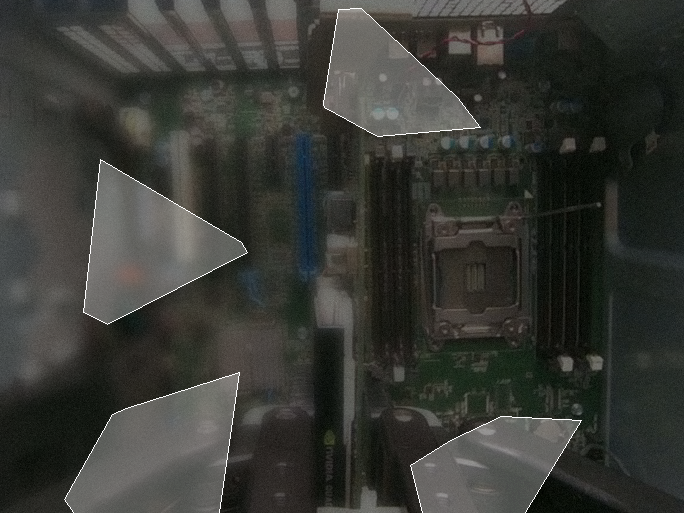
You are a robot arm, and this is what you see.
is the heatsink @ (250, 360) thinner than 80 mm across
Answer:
yes
